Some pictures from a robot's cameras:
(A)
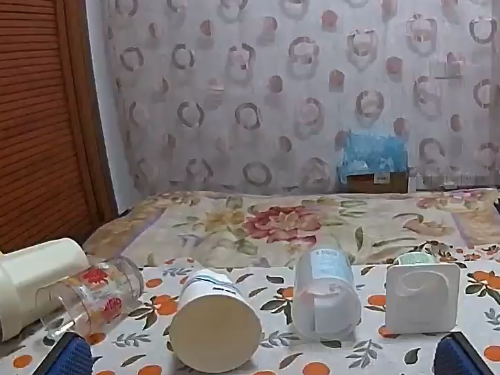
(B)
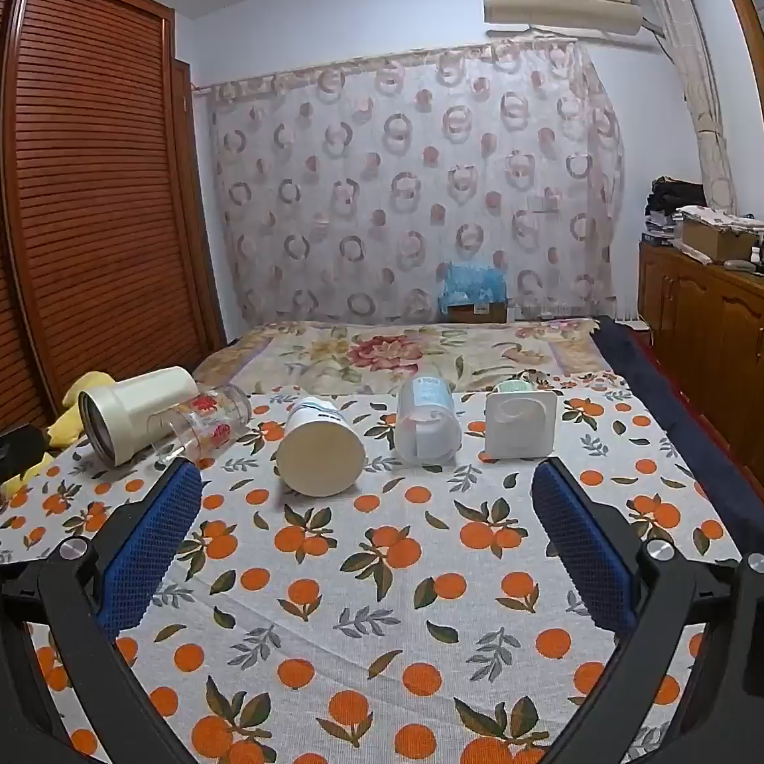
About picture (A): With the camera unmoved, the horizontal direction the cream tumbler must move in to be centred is right.
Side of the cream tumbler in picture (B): left.
